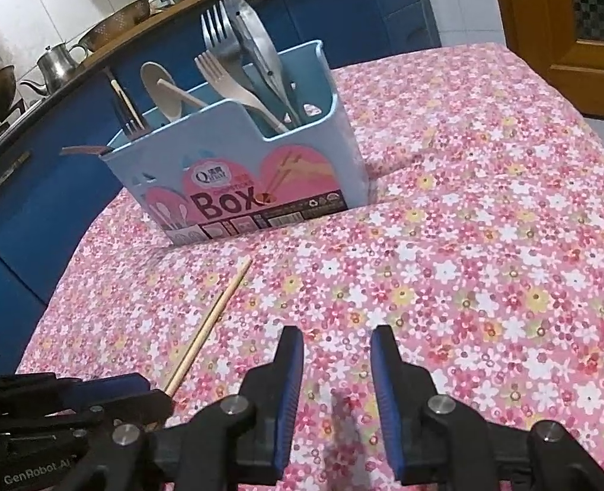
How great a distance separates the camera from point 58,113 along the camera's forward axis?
1.706ft

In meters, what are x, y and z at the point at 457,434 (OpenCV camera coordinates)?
(0.032, 0.040, 0.064)

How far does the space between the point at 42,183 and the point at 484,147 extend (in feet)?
2.234

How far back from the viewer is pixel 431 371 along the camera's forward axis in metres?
0.148

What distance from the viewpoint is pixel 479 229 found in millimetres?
191

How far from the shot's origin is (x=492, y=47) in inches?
15.32

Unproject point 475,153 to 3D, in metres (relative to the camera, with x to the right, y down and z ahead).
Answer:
(0.132, -0.071, 0.250)

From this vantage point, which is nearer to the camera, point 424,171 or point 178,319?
point 178,319

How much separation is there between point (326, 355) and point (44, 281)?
2.137ft

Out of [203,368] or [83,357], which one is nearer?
[203,368]

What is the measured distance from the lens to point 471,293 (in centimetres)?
16.5

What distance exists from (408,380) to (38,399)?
0.204 meters

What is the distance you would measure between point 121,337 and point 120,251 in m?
0.132

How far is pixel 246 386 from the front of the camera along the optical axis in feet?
0.300

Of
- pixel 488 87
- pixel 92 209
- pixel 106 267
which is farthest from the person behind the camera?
pixel 92 209

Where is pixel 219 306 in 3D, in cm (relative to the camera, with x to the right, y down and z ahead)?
(-5.4, 3.9, 22.9)

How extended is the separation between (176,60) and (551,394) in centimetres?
78.5

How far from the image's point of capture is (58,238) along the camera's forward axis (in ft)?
1.911

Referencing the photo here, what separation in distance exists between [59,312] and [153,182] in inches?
8.26

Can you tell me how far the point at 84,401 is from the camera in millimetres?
174

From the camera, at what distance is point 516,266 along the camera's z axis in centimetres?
16.2

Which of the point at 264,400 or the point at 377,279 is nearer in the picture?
the point at 264,400

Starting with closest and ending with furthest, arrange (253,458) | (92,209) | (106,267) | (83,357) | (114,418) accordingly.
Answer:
(253,458) < (114,418) < (83,357) < (106,267) < (92,209)
